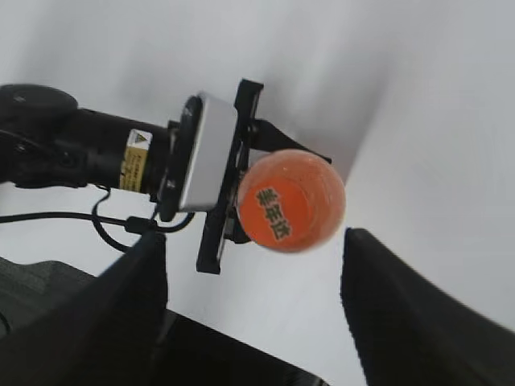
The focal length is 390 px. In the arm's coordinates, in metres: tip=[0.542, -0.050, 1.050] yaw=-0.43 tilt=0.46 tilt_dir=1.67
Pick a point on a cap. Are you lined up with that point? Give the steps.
Cap: pixel (282, 206)
Where the gripper would land: (277, 237)
Offset right in the picture ≈ 0.002 m
Offset up in the picture ≈ 0.012 m
Picture right, in the arm's axes = (cos(yaw), sin(yaw)) = (cos(-0.43), sin(-0.43)) = (0.909, -0.417)
Picture up, in the arm's axes = (-sin(yaw), cos(yaw)) = (0.417, 0.909)
Move = offset right × picture right + offset up × picture up = 0.002 × (0.909, -0.417) + 0.012 × (0.417, 0.909) = (0.007, 0.010) m
Goal = tip + move = (0.542, -0.050) + (0.007, 0.010) = (0.549, -0.040) m
Distance to move = √(0.007² + 0.010²) = 0.012 m
Lined up (within 0.02 m)? 0.012 < 0.02, so yes
